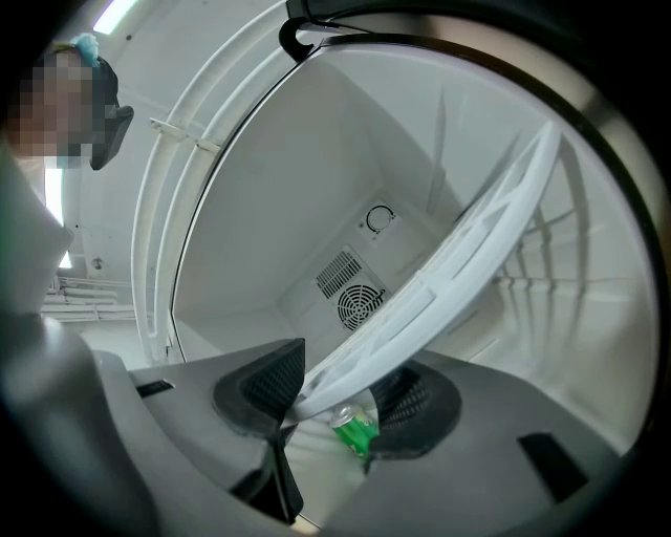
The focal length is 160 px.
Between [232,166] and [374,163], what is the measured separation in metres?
0.170

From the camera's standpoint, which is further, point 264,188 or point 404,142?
point 264,188

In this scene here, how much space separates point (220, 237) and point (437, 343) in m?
0.320

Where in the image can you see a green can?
(358, 428)

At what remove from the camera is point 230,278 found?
0.667 ft

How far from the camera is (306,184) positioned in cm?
16.5

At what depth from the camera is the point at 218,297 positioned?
0.692 feet

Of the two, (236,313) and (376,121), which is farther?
(236,313)

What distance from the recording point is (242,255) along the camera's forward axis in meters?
0.189

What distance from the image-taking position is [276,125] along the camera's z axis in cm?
9.9

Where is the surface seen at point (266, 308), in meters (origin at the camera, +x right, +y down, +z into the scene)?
(-0.149, 0.099, 0.322)

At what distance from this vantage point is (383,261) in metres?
0.241

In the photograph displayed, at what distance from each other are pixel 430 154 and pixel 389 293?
0.190 metres

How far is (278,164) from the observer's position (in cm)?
12.9

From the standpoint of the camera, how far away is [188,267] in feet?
0.477

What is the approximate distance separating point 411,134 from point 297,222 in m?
0.163

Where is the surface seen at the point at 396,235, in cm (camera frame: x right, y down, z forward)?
(9.5, -4.4, 23.2)

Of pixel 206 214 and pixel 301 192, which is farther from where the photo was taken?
pixel 301 192
